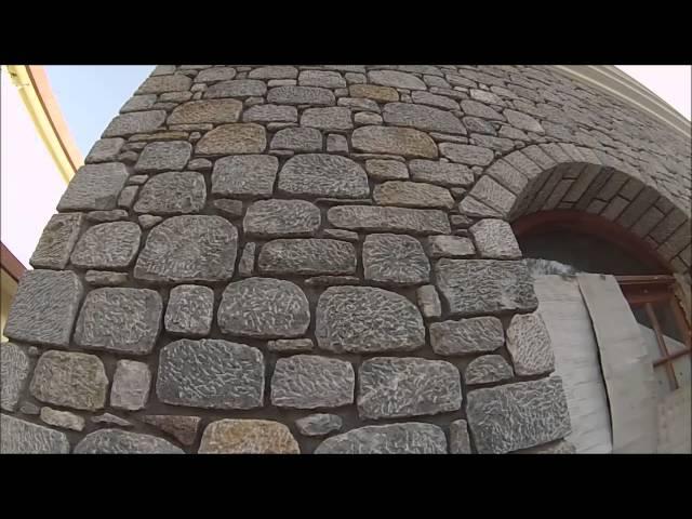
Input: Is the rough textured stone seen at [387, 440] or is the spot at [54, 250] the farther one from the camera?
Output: the spot at [54, 250]
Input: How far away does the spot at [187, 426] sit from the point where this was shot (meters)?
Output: 1.166 meters
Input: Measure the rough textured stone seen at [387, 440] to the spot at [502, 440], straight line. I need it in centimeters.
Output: 38.2 centimeters
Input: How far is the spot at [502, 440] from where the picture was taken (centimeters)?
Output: 122.5 centimeters
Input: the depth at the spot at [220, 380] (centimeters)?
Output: 121.0 centimeters
